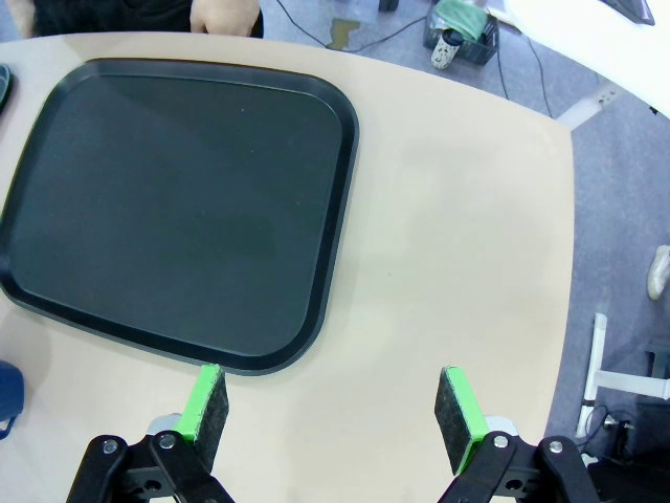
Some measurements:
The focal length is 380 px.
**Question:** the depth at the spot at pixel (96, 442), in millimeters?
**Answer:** 80 millimeters.

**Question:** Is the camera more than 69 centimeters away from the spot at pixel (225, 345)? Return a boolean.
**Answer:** False

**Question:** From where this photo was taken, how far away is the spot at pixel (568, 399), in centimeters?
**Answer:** 120.6 centimeters.

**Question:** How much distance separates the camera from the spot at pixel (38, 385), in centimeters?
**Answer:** 27.3 centimeters.

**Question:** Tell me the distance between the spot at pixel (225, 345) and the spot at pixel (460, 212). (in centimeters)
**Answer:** 23.6 centimeters.

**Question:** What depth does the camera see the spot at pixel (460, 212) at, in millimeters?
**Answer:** 332 millimeters.

